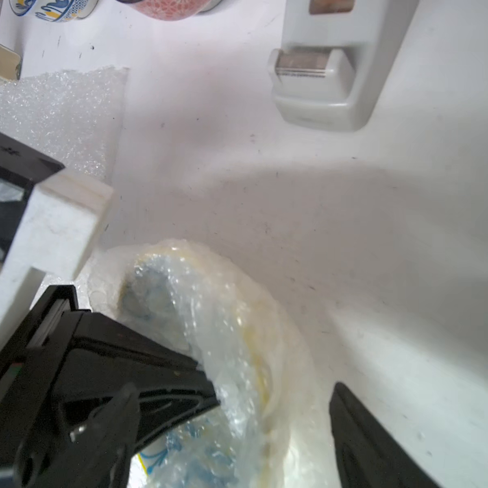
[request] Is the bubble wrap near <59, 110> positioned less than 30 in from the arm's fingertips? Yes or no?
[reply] Yes
